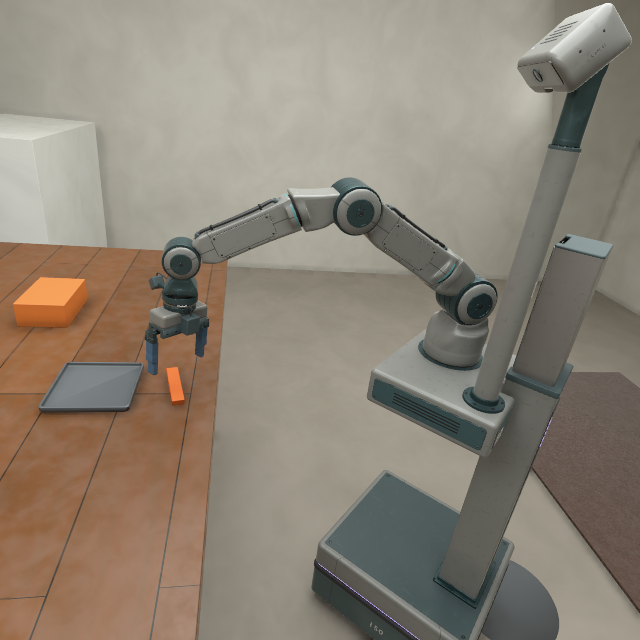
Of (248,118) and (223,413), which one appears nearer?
(223,413)

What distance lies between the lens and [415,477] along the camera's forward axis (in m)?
2.050

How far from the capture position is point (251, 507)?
1811 mm

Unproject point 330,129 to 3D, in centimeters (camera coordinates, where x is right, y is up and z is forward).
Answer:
(8.5, 153.8, 372.9)

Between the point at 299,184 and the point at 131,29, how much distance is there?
159.6cm

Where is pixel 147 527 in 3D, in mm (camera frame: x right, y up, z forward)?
(-264, -318, 708)

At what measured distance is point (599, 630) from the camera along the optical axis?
1519 millimetres

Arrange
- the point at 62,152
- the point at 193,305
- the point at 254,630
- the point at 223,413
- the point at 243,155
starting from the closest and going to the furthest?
the point at 193,305
the point at 254,630
the point at 223,413
the point at 62,152
the point at 243,155

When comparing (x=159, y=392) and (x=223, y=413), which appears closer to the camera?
(x=159, y=392)

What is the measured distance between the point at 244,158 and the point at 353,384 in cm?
214.8

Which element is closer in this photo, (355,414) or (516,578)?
(516,578)

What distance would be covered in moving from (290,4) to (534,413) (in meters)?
3.432

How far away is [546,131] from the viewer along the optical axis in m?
3.996

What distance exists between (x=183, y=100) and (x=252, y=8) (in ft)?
2.654

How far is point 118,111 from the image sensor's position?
3451 millimetres

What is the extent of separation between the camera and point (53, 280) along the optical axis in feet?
4.289

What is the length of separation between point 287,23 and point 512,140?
6.858 feet

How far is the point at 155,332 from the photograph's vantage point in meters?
0.894

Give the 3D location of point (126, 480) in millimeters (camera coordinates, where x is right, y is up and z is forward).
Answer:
(-329, -273, 784)

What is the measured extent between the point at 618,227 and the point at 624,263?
0.359 metres

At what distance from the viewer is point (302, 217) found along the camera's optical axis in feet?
2.870

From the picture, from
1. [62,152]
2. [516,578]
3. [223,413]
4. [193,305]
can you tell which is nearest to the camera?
[193,305]

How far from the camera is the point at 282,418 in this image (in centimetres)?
231.6
